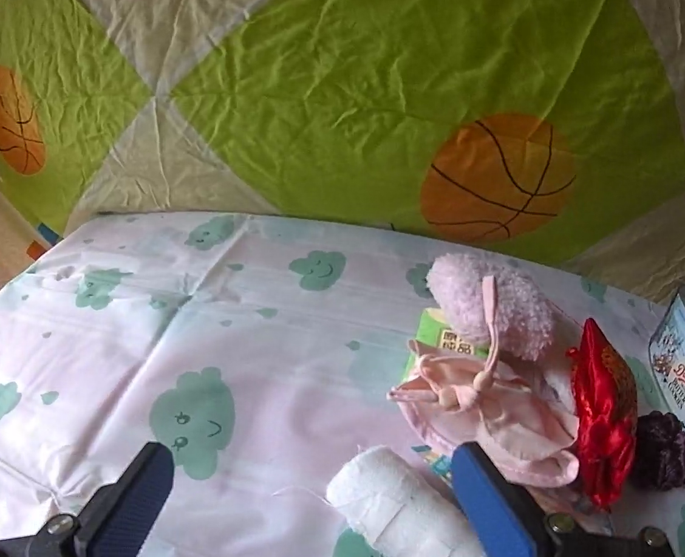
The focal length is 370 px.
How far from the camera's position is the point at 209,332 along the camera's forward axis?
0.736ft

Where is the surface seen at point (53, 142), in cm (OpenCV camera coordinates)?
(-32.5, -17.9, 31.6)

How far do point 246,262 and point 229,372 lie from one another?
13.0cm

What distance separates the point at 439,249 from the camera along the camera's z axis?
1.188 ft

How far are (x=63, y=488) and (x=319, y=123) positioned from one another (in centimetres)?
31.0

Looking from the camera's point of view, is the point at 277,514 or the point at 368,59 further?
the point at 368,59

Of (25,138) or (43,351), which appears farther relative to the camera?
(25,138)

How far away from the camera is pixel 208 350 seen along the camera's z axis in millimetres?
211

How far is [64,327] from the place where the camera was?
0.21 metres

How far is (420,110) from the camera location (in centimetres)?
28.1

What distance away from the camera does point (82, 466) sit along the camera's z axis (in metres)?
0.13

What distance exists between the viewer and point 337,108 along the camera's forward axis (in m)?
0.29

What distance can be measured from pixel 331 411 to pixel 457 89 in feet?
0.85

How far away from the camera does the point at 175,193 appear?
1.183 ft

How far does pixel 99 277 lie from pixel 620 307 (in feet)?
1.74

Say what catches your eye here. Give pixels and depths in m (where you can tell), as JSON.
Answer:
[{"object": "purple scrunchie", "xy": [662, 451]}, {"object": "pink drawstring bag", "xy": [480, 410], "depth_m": 0.140}, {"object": "white gauze roll", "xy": [407, 531], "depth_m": 0.109}, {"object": "red satin pouch", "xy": [604, 415], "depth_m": 0.130}, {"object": "fluffy pink ball", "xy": [518, 310], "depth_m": 0.176}]

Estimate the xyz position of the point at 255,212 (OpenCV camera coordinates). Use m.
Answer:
(-0.089, -0.070, 0.374)

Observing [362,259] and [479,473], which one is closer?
[479,473]
